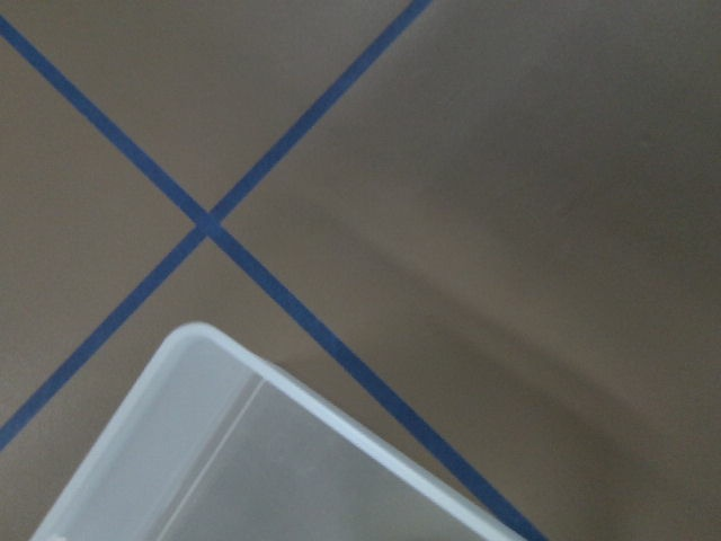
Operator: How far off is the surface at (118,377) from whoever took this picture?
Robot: about 11.8 in
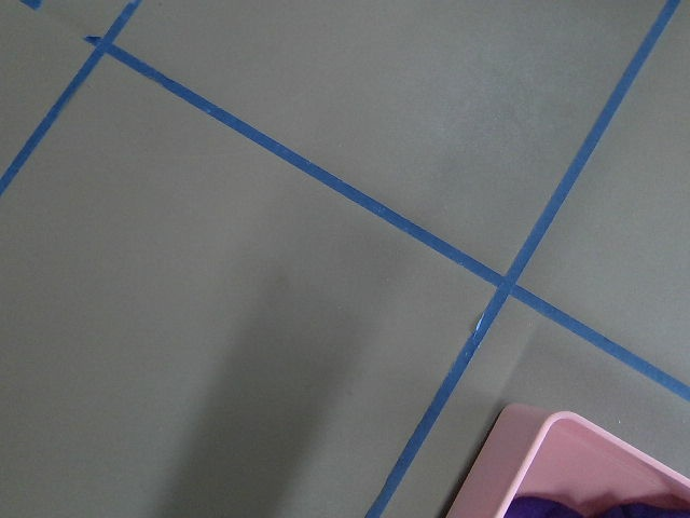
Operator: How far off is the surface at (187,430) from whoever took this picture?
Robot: about 15.4 in
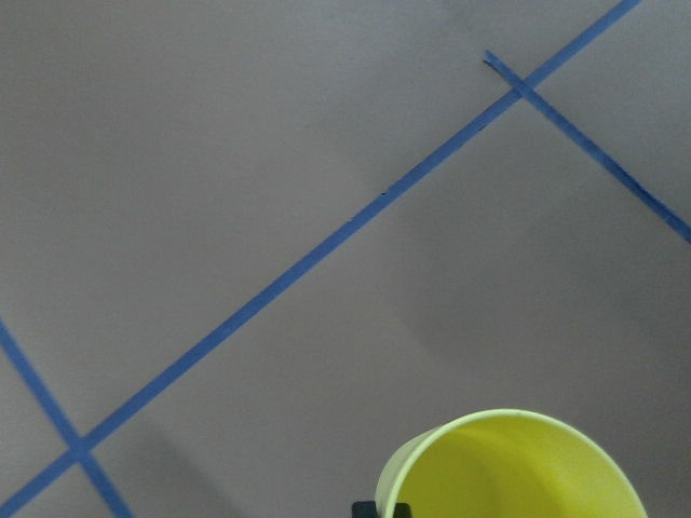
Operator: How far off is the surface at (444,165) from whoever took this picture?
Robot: about 14.1 in
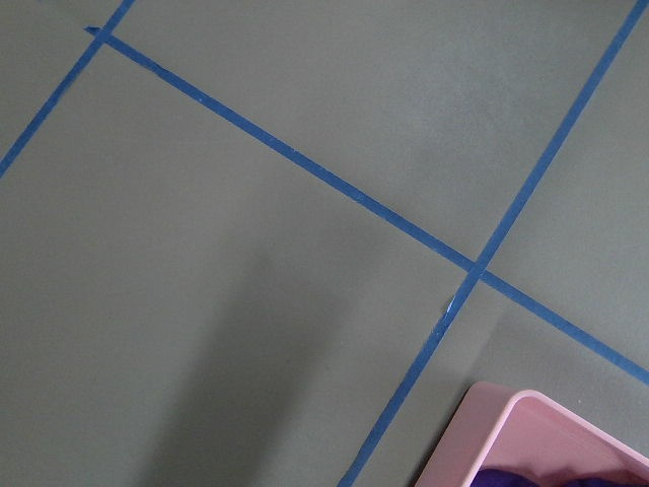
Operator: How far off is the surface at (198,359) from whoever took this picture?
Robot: about 15.6 in
